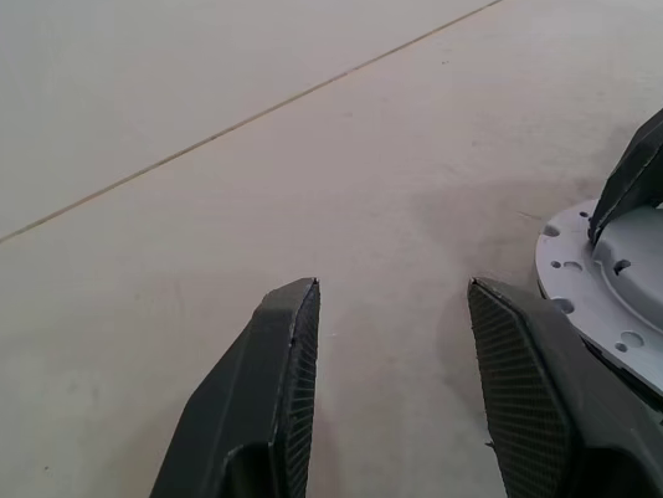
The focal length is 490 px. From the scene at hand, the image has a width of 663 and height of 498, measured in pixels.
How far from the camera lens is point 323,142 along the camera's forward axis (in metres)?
0.250

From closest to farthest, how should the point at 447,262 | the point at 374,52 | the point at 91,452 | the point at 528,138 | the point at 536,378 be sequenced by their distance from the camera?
the point at 536,378
the point at 91,452
the point at 447,262
the point at 528,138
the point at 374,52

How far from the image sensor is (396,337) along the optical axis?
0.525 ft

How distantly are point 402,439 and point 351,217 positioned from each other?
100mm

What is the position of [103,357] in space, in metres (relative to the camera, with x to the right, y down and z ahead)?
(-0.073, 0.035, 0.159)

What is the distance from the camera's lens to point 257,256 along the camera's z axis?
0.192m

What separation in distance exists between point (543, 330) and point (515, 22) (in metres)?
0.360

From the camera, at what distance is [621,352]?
0.118 meters

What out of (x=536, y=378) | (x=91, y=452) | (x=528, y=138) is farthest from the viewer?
(x=528, y=138)

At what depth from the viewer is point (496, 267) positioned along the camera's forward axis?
0.180 metres

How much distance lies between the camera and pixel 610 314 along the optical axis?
12.7 cm

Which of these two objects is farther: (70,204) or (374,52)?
(374,52)

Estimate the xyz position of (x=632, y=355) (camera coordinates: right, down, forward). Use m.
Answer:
(0.074, 0.026, 0.116)

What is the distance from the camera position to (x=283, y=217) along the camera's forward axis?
20.9 centimetres

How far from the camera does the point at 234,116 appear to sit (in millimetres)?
271

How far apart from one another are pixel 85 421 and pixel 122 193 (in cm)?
11.3

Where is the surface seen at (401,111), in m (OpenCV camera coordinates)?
(0.039, -0.076, 0.270)

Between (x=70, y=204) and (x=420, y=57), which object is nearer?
(x=70, y=204)

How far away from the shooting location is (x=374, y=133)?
0.834 feet

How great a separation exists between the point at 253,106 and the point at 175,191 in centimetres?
8.3

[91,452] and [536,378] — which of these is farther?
[91,452]

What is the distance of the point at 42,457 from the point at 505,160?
0.213 meters

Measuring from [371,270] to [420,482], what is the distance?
0.081 m
